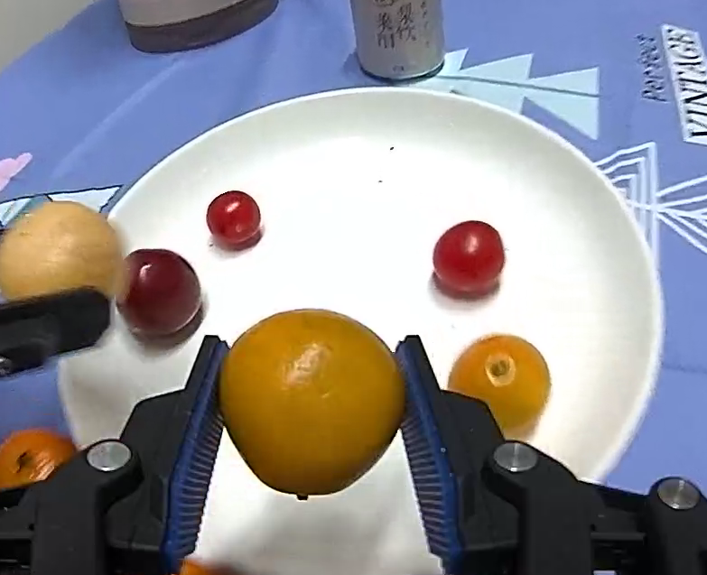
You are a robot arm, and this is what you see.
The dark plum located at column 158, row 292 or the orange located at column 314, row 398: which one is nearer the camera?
the orange
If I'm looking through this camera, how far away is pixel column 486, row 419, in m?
0.092 meters
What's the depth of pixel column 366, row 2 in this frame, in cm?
33.2 centimeters
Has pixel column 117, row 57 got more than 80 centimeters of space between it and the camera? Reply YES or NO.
NO
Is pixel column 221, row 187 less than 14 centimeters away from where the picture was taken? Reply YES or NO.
NO
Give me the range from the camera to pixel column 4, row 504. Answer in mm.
69 millimeters
